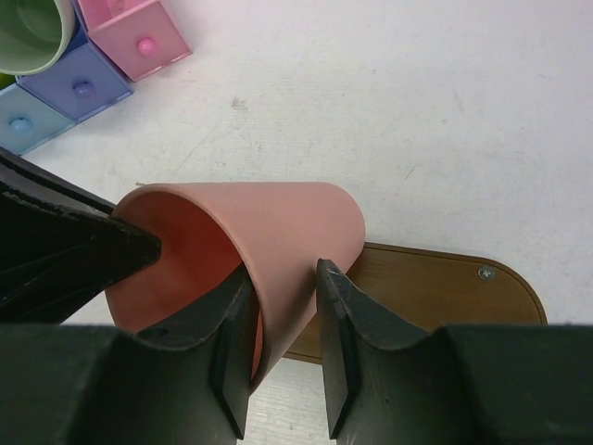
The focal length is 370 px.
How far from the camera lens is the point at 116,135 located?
0.392m

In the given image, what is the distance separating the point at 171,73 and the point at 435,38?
0.913 ft

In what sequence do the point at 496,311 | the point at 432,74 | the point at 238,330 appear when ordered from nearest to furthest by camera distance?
the point at 238,330
the point at 496,311
the point at 432,74

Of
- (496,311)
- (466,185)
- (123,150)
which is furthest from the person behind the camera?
(123,150)

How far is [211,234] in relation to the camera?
19.5 cm

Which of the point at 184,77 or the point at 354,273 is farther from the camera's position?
the point at 184,77

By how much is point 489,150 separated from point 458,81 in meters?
0.075

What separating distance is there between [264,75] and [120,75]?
0.500 ft

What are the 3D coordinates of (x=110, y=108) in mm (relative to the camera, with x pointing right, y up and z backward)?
(-204, 125, -401)

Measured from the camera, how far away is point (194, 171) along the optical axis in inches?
14.44

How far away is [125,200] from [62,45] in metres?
0.246

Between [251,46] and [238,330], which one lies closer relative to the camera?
[238,330]

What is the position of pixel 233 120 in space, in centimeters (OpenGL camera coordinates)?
(-6.3, 10.3, -37.3)

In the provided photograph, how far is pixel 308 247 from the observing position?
0.149 meters

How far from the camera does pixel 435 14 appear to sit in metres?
0.365

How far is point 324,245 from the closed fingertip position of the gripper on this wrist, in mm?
25

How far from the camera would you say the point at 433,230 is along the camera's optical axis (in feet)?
1.039

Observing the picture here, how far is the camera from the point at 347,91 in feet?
1.183

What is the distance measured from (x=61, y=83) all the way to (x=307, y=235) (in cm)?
33.4

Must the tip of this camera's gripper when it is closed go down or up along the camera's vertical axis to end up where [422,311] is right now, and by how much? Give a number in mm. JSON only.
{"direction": "down", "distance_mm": 50}

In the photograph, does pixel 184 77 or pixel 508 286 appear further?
pixel 184 77

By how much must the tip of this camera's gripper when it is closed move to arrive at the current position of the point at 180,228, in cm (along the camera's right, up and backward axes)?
(-5.3, 1.5, -2.9)

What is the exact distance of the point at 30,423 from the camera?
0.093ft

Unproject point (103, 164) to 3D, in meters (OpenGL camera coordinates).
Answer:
(-0.204, 0.060, -0.386)

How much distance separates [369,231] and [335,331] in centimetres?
24.9

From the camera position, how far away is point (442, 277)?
28.1 centimetres

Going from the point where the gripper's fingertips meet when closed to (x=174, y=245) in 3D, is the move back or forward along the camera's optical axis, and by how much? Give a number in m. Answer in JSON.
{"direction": "forward", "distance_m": 0.034}
